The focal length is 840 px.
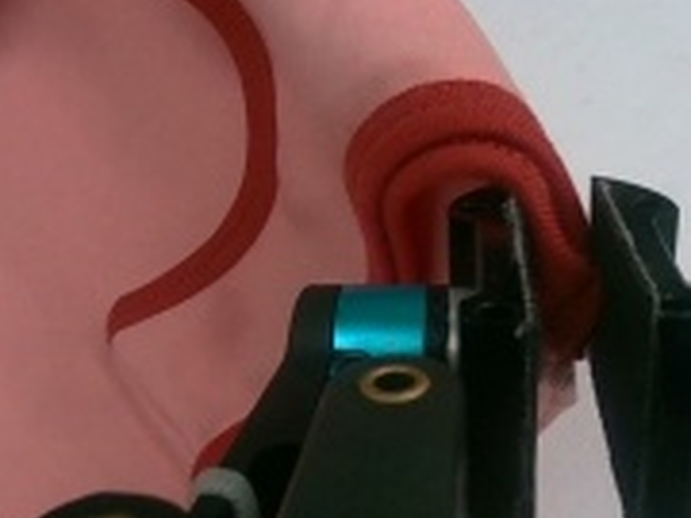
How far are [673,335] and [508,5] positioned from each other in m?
0.24

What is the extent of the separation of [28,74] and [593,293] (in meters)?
0.21

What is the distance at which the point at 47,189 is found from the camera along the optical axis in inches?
9.56

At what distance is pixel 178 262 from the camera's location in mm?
214

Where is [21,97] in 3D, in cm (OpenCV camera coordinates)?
(-9.3, -4.7, 26.1)

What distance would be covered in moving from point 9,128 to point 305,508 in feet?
0.75

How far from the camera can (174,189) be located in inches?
8.66

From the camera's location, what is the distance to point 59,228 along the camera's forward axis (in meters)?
0.23

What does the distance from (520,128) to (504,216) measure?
0.63 inches

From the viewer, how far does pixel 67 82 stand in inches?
9.99

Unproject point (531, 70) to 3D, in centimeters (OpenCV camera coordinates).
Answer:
(6.3, -6.3, 27.2)

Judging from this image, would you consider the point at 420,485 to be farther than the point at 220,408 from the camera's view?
No

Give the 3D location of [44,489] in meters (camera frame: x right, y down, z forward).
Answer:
(-0.065, 0.050, 0.194)

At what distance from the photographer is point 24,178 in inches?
9.74

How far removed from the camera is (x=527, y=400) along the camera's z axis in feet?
0.27

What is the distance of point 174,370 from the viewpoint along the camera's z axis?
205 millimetres

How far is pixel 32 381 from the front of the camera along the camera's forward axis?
21.1 centimetres
